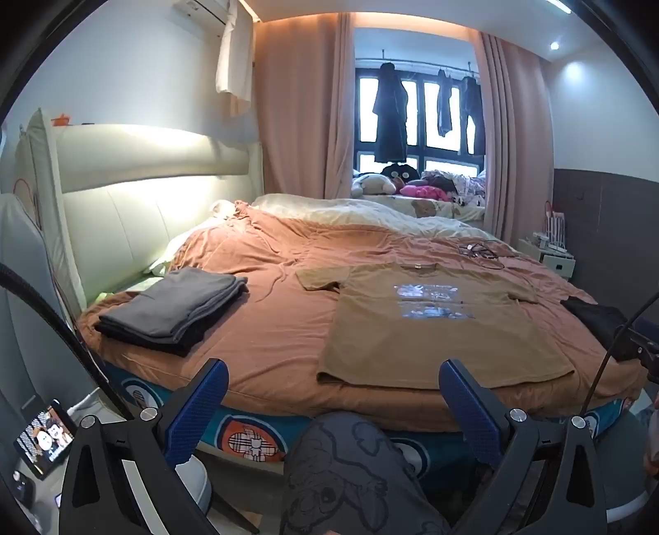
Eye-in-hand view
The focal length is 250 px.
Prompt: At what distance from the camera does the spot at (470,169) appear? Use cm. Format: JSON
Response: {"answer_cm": 227.4}

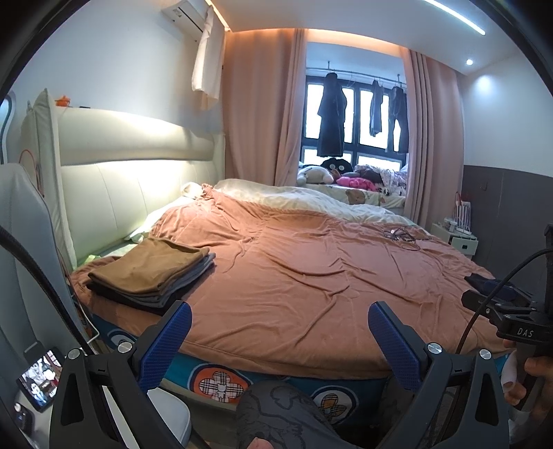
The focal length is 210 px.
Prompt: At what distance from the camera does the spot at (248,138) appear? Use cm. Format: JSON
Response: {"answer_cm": 173.6}

